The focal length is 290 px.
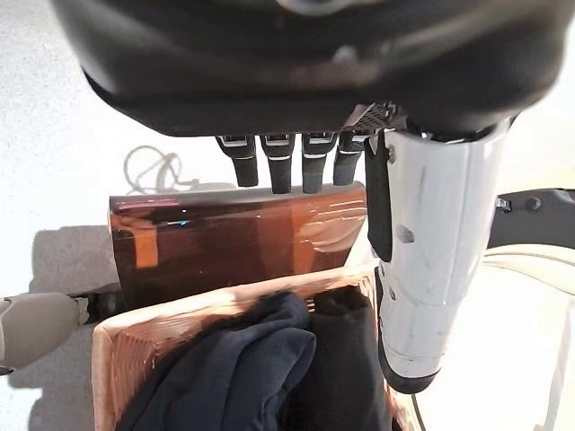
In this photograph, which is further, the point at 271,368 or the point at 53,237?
the point at 53,237

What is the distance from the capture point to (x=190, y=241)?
0.823ft

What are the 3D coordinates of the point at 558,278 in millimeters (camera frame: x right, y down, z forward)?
(197, 49, 213)

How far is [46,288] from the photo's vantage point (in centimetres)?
40.1

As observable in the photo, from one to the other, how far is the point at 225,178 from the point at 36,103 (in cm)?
29.2

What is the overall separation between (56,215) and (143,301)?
0.264 metres

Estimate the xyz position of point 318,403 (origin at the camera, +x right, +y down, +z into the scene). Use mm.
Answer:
(16, 127, 192)

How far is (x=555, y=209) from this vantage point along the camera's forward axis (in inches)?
9.66

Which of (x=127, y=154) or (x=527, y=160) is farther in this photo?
(x=527, y=160)

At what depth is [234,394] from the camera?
0.596 feet

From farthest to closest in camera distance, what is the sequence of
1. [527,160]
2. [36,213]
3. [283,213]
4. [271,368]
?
[527,160] → [36,213] → [283,213] → [271,368]

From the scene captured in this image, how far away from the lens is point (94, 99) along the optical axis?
45.2cm

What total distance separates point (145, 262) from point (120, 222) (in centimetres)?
4.4

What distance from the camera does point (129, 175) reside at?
0.456 meters

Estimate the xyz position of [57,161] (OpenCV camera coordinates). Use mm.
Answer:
(-349, -76, 422)

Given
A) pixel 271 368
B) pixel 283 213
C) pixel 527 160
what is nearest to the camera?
pixel 271 368

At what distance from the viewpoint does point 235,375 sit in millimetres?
185

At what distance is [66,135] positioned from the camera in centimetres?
43.0

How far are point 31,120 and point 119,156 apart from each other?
0.123m

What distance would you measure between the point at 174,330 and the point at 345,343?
0.417 feet

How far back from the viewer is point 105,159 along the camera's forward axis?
0.446m

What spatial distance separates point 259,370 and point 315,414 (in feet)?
0.168
